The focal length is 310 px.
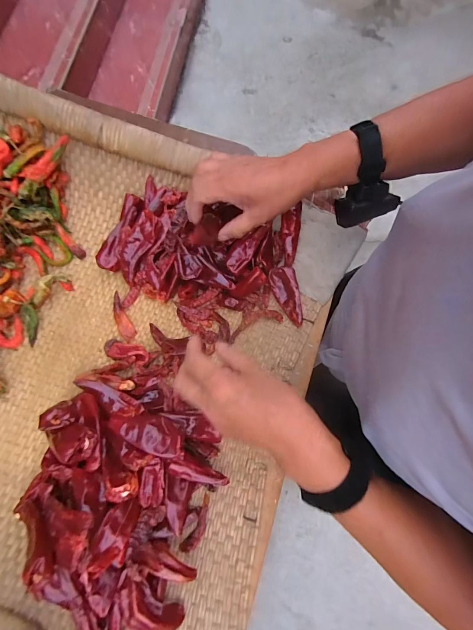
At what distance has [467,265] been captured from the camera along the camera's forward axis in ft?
0.618

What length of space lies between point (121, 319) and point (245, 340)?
0.176m

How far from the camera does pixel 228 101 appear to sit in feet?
5.118

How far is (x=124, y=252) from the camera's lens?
426 mm

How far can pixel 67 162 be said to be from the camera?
17.85 inches

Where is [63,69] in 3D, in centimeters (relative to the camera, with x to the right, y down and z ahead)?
(-67.7, -96.3, 120.7)

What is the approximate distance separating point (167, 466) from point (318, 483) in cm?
17.4

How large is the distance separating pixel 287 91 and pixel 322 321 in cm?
169.0

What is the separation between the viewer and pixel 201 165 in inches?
14.05

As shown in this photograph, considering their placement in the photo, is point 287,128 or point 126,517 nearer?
point 126,517

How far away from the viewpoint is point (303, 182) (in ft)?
1.102

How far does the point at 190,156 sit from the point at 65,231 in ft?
0.713

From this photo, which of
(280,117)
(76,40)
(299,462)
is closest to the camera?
(299,462)

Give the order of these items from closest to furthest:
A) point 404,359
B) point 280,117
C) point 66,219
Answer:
point 404,359, point 66,219, point 280,117

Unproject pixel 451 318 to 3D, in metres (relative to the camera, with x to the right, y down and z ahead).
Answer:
(0.131, 0.002, 0.188)

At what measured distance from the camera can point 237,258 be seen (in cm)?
42.2

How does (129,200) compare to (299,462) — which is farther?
(129,200)

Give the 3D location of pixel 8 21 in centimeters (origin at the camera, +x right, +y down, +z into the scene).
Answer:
(-79.6, -102.8, 107.9)

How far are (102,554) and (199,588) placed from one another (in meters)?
0.110

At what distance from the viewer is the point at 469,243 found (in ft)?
0.622

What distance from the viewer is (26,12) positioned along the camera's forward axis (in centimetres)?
113.1

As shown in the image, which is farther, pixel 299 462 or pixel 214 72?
pixel 214 72

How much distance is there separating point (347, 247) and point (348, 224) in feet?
0.223
